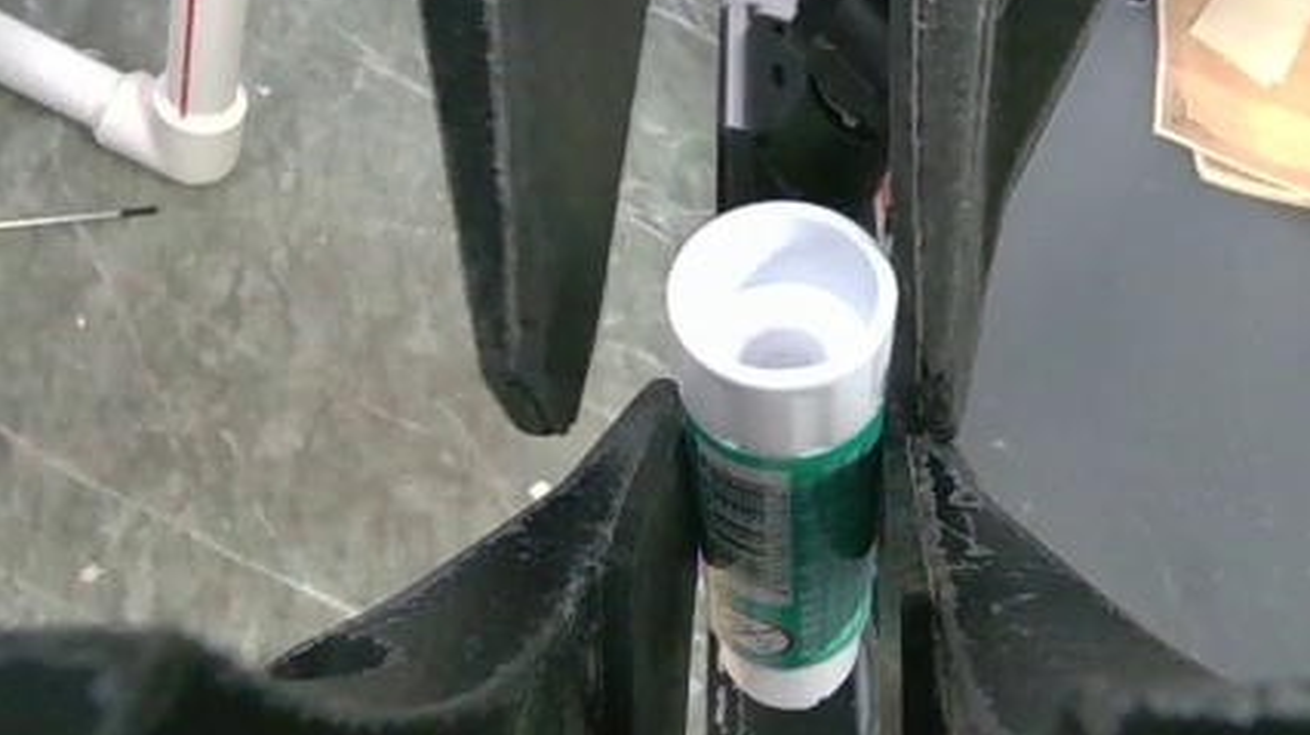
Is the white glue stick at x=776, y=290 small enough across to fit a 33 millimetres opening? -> Yes.
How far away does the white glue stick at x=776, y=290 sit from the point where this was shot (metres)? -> Approx. 0.114 metres.
